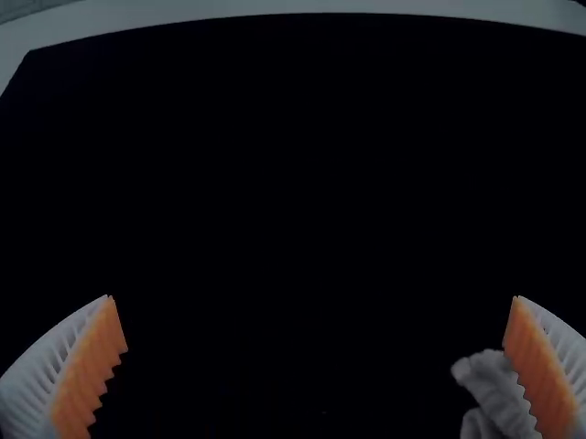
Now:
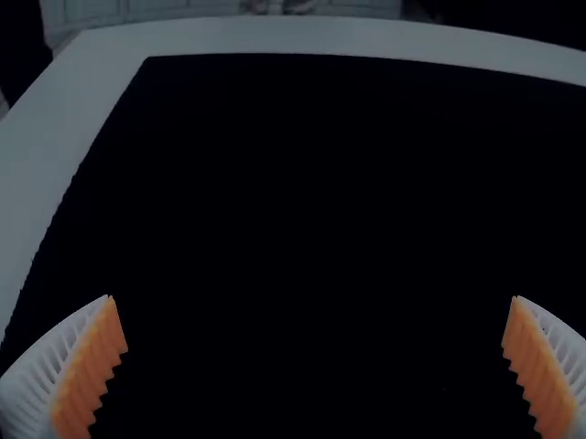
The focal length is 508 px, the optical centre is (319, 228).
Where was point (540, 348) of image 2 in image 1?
on the gripper
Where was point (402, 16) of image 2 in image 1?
out of view
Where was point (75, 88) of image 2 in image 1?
out of view
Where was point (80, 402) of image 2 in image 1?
on the gripper
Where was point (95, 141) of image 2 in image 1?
out of view
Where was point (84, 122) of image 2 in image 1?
out of view
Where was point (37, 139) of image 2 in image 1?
out of view
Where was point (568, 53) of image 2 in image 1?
out of view
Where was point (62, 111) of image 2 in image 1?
out of view
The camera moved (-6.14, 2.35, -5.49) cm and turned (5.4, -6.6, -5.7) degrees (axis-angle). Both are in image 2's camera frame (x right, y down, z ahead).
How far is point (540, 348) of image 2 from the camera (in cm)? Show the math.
In image 1: it moves with the camera, so can't triangulate
Estimated depth ~ 10.5 cm
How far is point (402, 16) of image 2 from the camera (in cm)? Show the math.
In image 1: out of view, so can't triangulate
Estimated depth ~ 315.5 cm
